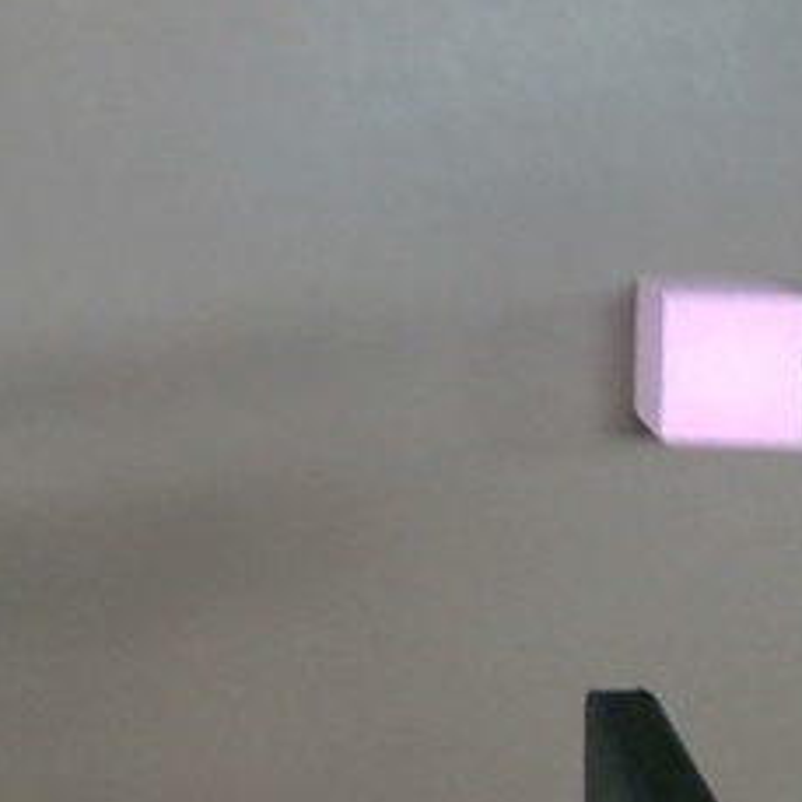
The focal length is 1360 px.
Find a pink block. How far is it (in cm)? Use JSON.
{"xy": [719, 379], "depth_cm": 57.3}
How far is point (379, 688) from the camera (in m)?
0.645
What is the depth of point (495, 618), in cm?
63.9
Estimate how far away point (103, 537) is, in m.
0.648
